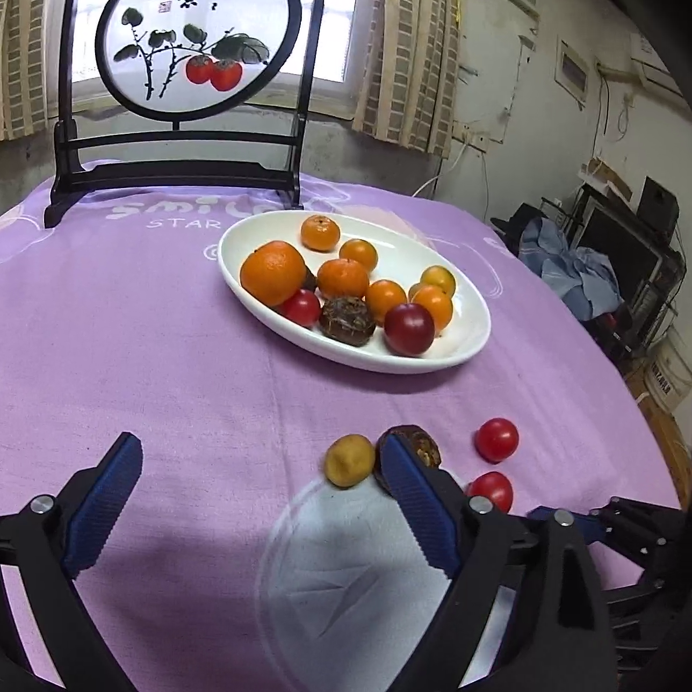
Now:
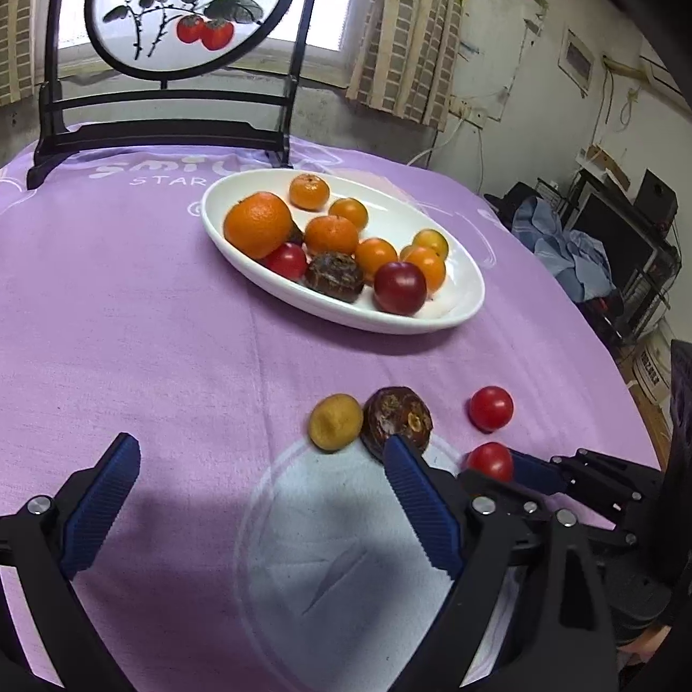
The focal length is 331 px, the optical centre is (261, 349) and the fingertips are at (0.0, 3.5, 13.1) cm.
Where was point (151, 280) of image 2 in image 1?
[168, 323]
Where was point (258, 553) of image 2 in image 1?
[278, 582]
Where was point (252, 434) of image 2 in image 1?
[272, 473]
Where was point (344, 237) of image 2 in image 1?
[355, 280]
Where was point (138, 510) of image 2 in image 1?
[163, 542]
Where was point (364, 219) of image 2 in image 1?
[374, 259]
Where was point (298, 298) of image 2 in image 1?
[313, 344]
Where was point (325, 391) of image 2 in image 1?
[339, 432]
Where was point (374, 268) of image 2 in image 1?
[384, 310]
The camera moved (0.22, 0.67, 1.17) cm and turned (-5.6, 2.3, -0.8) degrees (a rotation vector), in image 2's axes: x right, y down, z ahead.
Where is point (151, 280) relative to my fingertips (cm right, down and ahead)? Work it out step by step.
In image 1: (168, 323)
Lens distortion: too large to triangulate
Depth by eye: about 21.8 cm
Right of the camera: about -7.6 cm
Down from the camera: about -4.8 cm
Offset = (right, down, depth) - fingertips = (-7.6, -4.8, 21.8) - (0.0, 3.5, 13.1) = (-7.6, -8.3, 8.7) cm
Would closing now pinch that exact spot? no
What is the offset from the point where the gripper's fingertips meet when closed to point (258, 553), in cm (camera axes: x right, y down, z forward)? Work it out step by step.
In image 1: (278, 582)
Lens distortion: too large to triangulate
Depth by eye: about 12.0 cm
Right of the camera: about -0.1 cm
Down from the camera: about 8.5 cm
Offset = (right, down, depth) - fingertips = (-0.1, 8.5, 12.0) - (0.0, 3.5, 13.1) = (-0.1, 5.0, -1.1) cm
Would closing now pinch that exact spot? no
